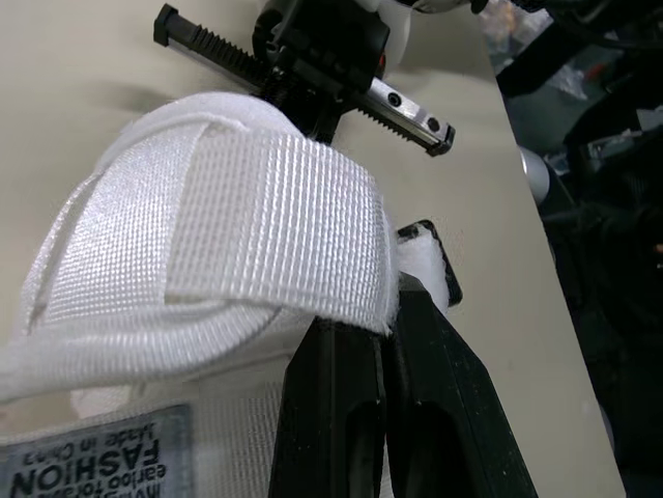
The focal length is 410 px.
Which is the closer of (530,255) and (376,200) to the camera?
(376,200)

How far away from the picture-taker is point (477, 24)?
11.50 inches

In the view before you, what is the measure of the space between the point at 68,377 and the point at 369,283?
56 mm

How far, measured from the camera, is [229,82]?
0.20m

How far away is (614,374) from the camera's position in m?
0.33

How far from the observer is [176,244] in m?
0.07

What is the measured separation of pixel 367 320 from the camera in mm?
67

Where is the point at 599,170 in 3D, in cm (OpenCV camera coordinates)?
(38.9, -11.5, 58.8)

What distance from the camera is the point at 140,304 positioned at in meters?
0.07

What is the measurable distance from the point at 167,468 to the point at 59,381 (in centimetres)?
3.3

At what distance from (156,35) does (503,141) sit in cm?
20.7

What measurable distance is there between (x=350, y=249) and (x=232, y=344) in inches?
0.99

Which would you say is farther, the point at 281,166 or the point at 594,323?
the point at 594,323

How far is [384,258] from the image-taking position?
73mm

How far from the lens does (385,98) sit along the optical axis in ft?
0.51

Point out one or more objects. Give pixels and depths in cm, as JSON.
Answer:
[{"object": "white webbing strap", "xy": [260, 208], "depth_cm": 6.9}]

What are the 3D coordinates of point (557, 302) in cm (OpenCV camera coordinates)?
(12.8, 3.0, 23.0)

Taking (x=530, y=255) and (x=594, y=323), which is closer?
(x=530, y=255)
